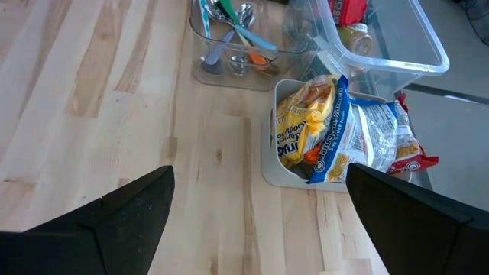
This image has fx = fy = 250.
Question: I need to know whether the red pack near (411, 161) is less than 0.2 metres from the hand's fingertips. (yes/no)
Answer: no

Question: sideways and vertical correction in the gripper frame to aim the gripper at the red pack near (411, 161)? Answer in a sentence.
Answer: Aligning the claw with the red pack near (411, 161) in the end effector's frame takes 0.205 metres right and 0.086 metres down.

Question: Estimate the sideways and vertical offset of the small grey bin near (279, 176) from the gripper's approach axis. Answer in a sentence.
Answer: To center the small grey bin near (279, 176) on the tool axis, the gripper moves 0.036 metres right and 0.109 metres down.

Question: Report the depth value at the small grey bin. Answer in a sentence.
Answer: The small grey bin appears at a camera distance of 0.326 metres.

